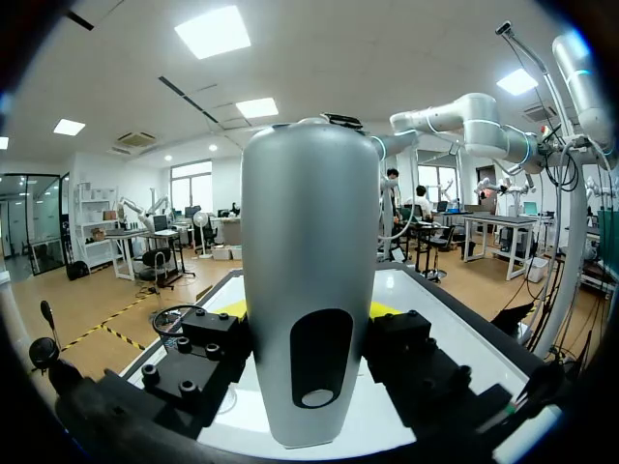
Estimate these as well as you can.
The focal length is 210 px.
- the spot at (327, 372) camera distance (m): 0.07
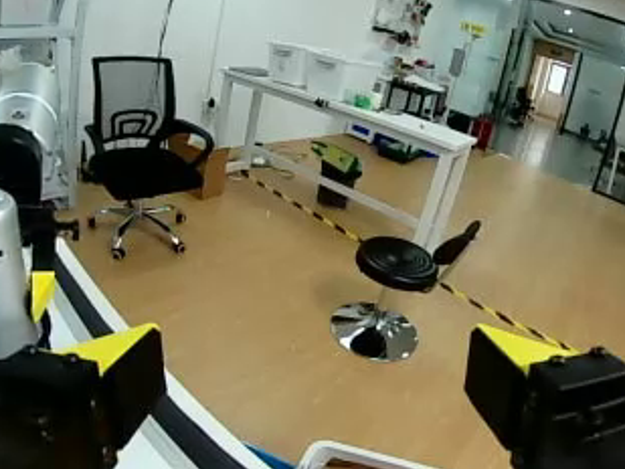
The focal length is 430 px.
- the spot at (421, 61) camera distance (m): 5.15
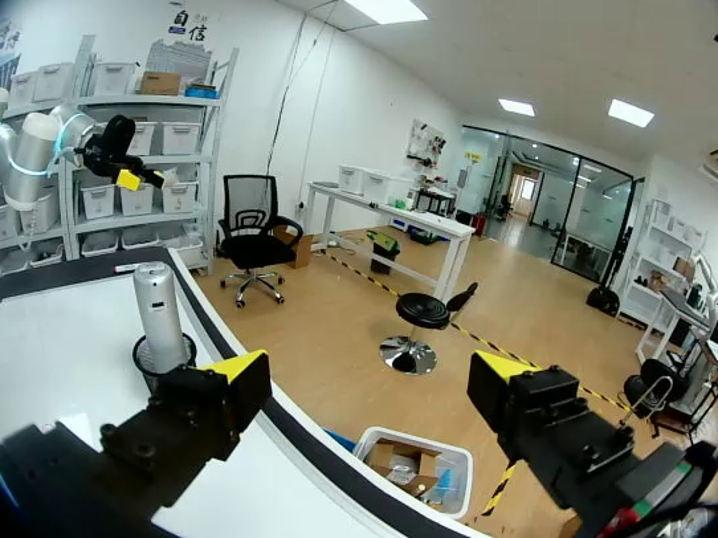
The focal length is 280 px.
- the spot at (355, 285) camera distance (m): 2.56
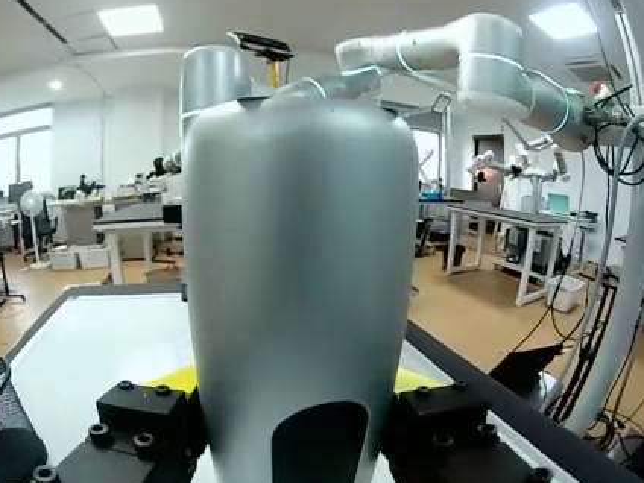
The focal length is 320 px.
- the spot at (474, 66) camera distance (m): 0.44
